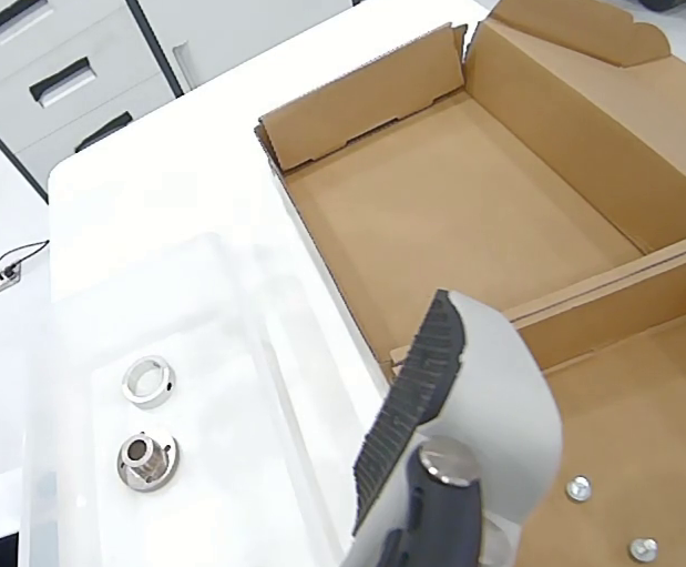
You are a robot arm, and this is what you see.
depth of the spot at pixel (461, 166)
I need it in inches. 21.6 inches
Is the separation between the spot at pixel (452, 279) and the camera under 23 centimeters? no
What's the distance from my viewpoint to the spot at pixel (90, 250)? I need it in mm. 612 millimeters
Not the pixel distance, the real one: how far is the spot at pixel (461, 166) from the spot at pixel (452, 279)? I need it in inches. 5.1 inches
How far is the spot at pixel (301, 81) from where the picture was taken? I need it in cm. 70.1 centimeters
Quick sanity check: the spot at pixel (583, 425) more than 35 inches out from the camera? no
